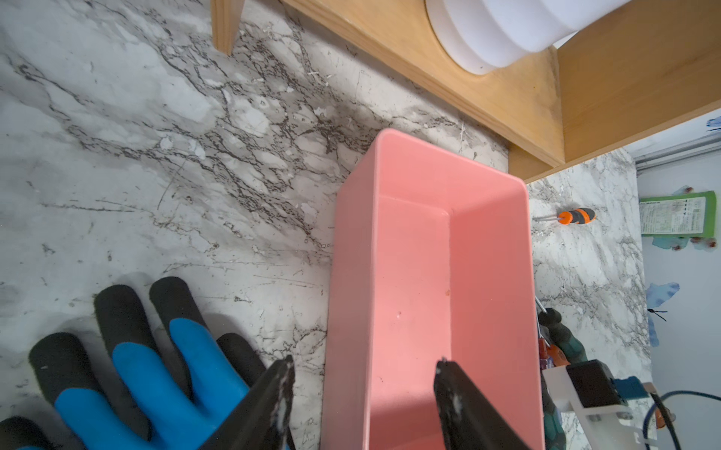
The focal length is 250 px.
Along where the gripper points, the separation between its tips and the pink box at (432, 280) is 15.3 cm.
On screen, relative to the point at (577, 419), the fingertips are higher.
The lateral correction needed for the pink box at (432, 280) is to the right.
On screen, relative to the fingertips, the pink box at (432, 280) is higher.
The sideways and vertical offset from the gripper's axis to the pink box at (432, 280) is 7.3 cm right and 7.9 cm down.
